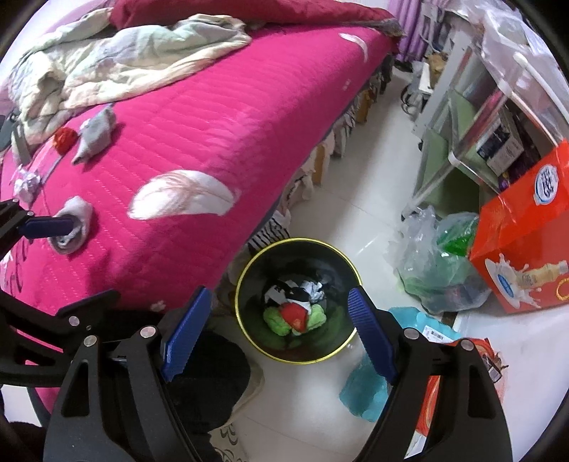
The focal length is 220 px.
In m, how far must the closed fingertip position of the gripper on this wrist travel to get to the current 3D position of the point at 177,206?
0.14

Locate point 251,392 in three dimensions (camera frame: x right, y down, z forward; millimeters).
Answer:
(-71, 394, 433)

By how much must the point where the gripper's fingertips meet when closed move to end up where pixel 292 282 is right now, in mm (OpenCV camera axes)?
(35, 103, 484)

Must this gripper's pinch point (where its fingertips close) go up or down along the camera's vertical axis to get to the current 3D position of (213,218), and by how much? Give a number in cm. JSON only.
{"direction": "up", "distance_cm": 5.5}

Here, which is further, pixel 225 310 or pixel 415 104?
pixel 415 104

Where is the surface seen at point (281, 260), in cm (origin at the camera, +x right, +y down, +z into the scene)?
(0.4, 7.1, 56.7)

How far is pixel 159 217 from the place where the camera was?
194mm

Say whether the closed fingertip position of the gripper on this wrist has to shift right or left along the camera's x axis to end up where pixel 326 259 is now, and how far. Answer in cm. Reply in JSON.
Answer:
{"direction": "right", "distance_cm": 10.4}

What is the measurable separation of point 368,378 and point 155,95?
772mm

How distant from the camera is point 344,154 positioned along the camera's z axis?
0.80 metres

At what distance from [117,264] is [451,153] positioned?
64.2cm

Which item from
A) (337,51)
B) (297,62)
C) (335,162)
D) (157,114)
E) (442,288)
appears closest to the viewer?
(157,114)

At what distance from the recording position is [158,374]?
0.05 m

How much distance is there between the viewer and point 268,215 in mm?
458

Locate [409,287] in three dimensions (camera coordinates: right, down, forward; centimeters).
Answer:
(40.5, 17.0, 58.6)

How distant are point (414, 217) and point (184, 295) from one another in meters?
0.66

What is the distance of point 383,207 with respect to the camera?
2.384 ft

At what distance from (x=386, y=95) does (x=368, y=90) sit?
17.83 inches

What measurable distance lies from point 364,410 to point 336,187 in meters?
0.70

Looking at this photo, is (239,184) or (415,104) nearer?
(239,184)

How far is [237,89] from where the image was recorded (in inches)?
10.01

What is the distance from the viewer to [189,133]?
0.737ft

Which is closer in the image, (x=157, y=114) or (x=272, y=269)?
(x=157, y=114)

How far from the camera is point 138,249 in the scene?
18.3 cm

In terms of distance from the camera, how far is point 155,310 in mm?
243

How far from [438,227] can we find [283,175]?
0.46 metres

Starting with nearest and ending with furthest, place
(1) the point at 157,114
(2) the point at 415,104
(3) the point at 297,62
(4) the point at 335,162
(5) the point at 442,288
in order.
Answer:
(1) the point at 157,114, (3) the point at 297,62, (5) the point at 442,288, (4) the point at 335,162, (2) the point at 415,104
